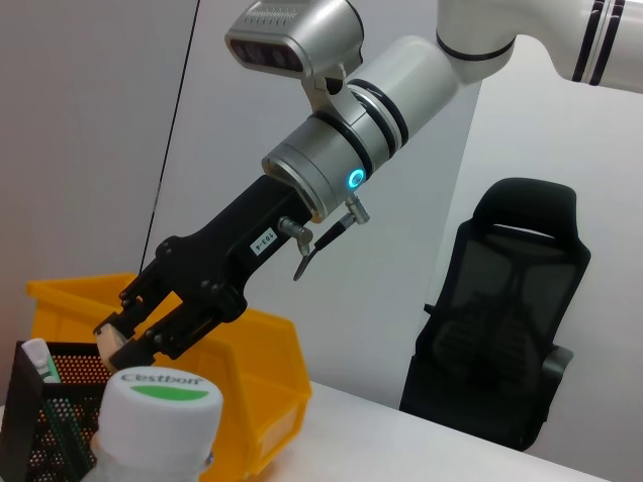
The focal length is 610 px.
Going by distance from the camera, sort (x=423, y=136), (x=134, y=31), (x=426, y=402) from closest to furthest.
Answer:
(x=134, y=31) < (x=423, y=136) < (x=426, y=402)

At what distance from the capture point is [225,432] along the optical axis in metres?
0.450

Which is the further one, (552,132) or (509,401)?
(552,132)

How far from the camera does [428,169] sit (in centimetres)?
81.3

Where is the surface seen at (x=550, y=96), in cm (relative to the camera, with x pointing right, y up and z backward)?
(86.4, 54.7, -235.9)

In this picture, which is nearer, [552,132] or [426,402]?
[426,402]

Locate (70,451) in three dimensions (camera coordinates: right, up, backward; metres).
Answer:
(-0.139, -0.117, -0.342)

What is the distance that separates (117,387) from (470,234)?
7.678 ft

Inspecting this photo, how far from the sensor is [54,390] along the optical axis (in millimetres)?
327

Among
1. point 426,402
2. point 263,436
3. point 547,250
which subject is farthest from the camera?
point 547,250

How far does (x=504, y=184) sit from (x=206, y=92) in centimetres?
171.1

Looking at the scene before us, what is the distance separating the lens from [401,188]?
0.820 m

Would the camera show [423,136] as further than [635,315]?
No

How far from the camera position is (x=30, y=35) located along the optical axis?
530 mm

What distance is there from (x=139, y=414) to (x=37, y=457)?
21.8 centimetres

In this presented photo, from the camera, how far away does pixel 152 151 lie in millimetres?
826

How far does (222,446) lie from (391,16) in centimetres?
59.5

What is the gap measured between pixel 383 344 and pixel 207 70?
0.449 m

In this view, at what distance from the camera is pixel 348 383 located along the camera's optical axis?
0.844 meters

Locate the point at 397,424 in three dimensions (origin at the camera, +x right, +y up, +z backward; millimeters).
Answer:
(90, -217, -728)

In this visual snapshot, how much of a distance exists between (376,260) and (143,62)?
1.266ft

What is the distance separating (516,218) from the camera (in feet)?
7.625

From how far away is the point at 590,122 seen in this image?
233.1 centimetres
